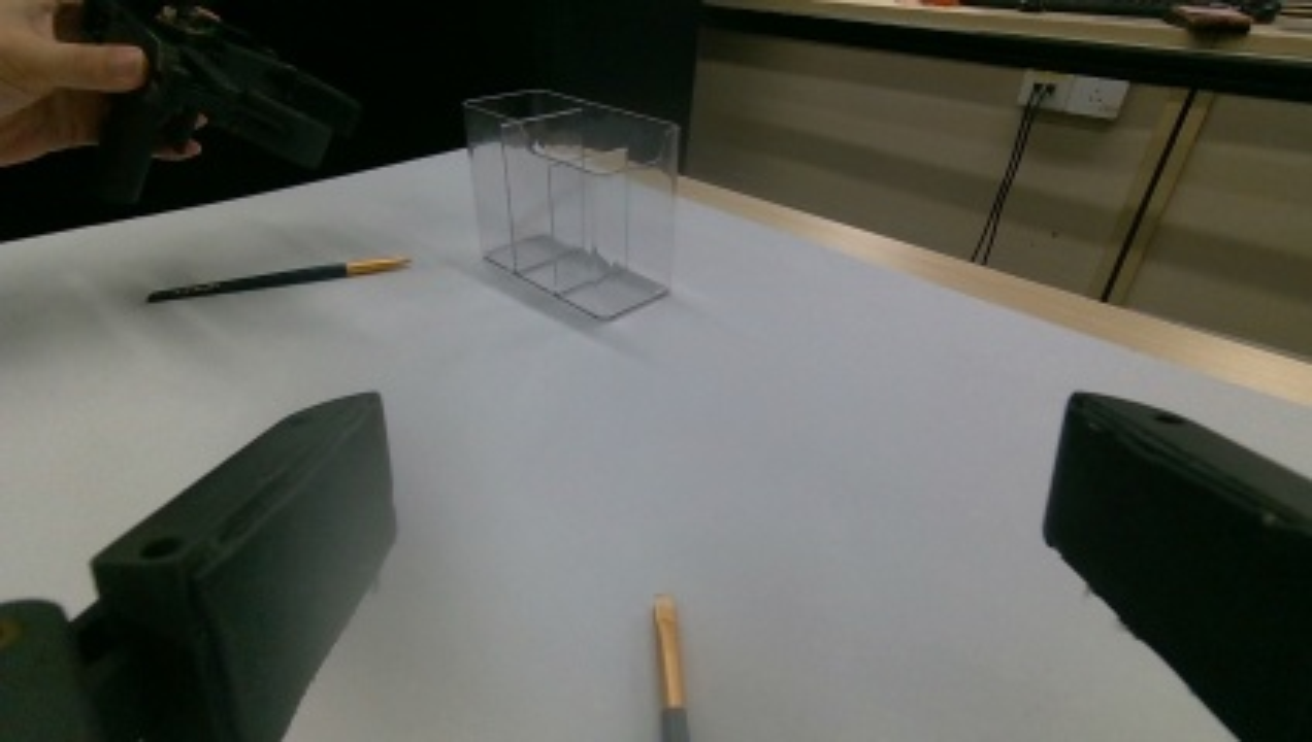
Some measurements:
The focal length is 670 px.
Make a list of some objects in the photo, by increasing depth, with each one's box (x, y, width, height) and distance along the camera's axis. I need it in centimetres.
clear plastic organizer: [464, 90, 214, 228]; 35.7 cm
white power outlet: [1018, 71, 111, 50]; 122.3 cm

